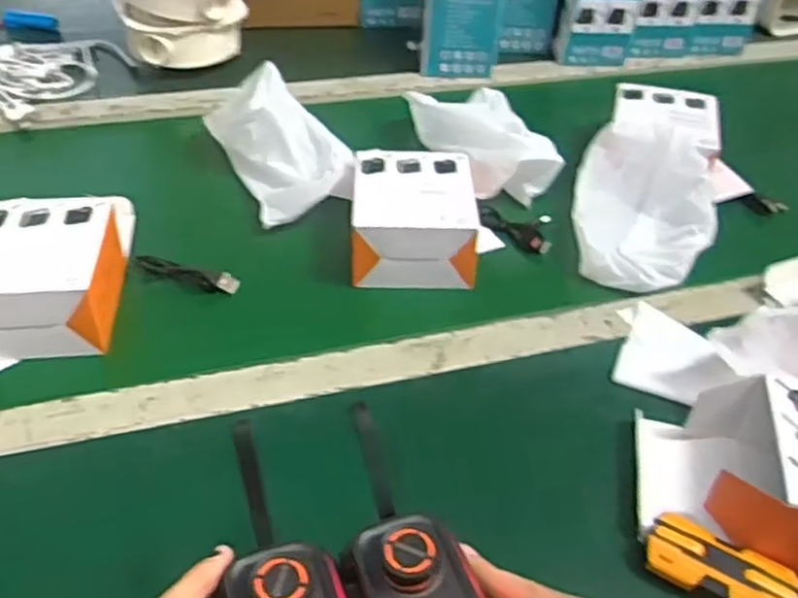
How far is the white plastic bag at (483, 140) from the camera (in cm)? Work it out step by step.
Endpoints: (407, 92), (528, 207)
Actual size ≈ 16.6 cm
Apparent size = √((528 - 407)² + (207 - 92)²) = 167 px
Focal length ≈ 740 px
Depth = focal length · actual size / apparent size = 740 · 16.6 / 167 = 73.6 cm
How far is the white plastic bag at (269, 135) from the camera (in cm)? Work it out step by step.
Endpoints: (267, 61), (345, 199)
Actual size ≈ 14.8 cm
Apparent size = √((345 - 267)² + (199 - 61)²) = 159 px
Depth = focal length · actual size / apparent size = 740 · 14.8 / 159 = 68.9 cm
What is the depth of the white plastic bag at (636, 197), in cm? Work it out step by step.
Endpoints: (644, 122), (644, 293)
Actual size ≈ 15.2 cm
Apparent size = 293 - 122 = 171 px
Depth = focal length · actual size / apparent size = 740 · 15.2 / 171 = 65.8 cm
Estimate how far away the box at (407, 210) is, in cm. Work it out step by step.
Endpoints: (414, 151), (414, 288)
Actual size ≈ 11.7 cm
Apparent size = 288 - 151 = 137 px
Depth = focal length · actual size / apparent size = 740 · 11.7 / 137 = 63.2 cm
